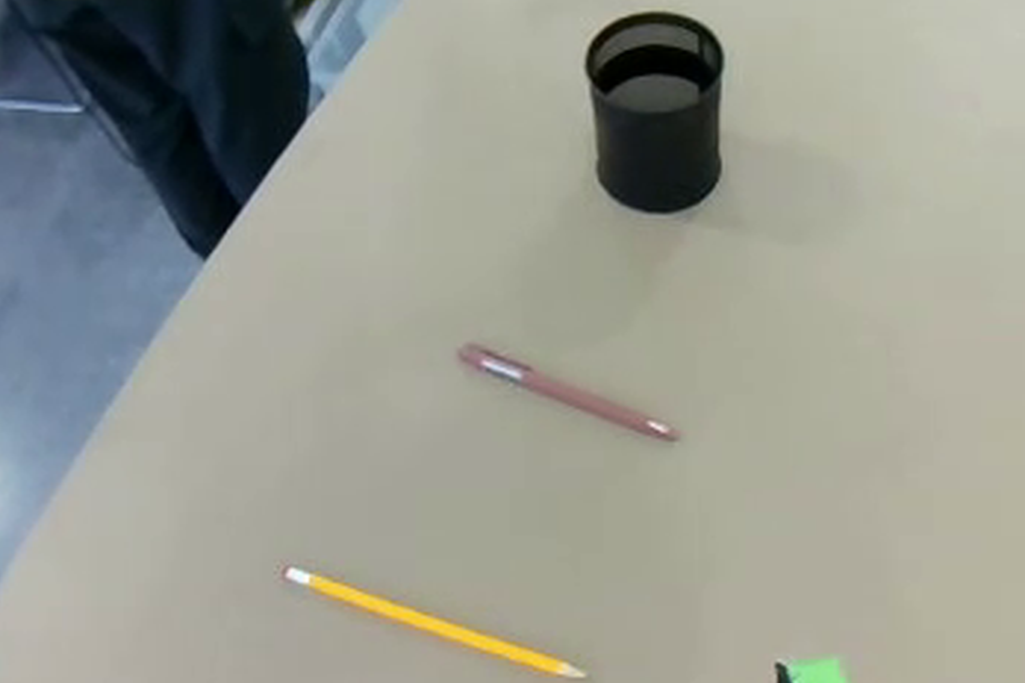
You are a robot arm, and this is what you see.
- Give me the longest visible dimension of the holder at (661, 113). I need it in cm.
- 13 cm
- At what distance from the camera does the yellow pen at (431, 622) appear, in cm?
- 58 cm
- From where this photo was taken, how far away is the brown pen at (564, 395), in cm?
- 63 cm
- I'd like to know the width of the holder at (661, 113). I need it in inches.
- 3 in
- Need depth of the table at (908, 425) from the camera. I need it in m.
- 0.58 m
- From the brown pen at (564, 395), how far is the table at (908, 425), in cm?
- 20 cm
